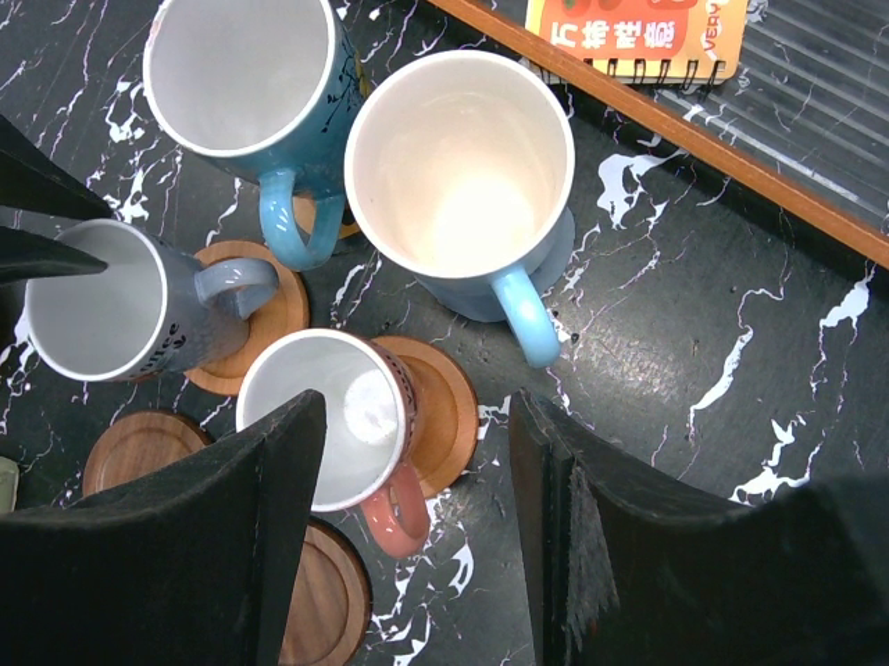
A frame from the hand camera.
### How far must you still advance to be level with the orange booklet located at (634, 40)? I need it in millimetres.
205 millimetres.

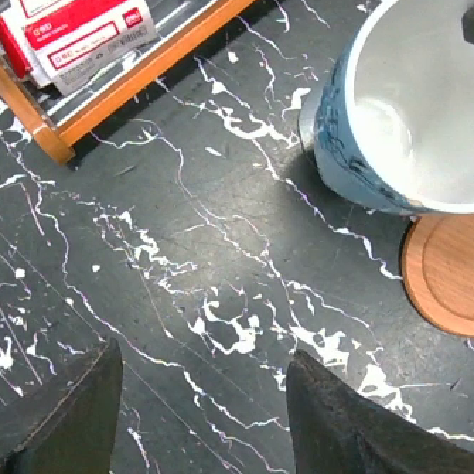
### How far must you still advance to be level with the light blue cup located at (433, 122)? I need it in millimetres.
147 millimetres.

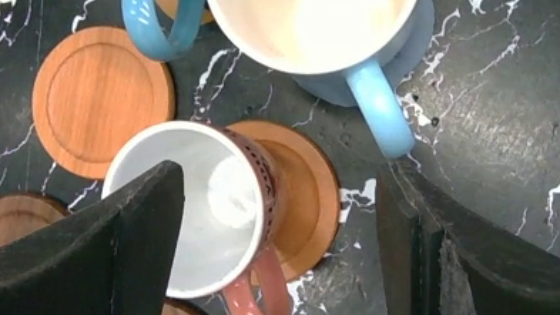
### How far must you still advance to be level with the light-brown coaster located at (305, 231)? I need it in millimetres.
56 millimetres.

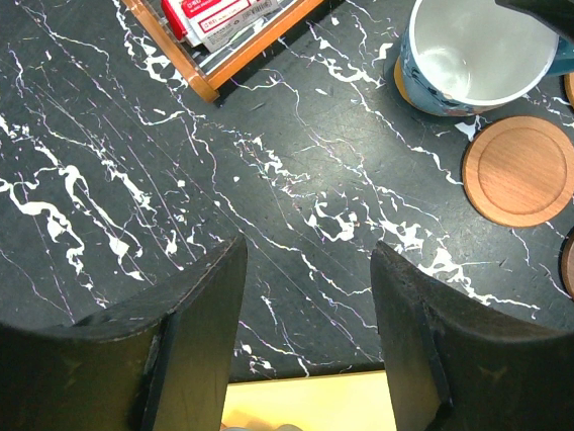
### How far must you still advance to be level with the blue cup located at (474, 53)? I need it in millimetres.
193 millimetres.

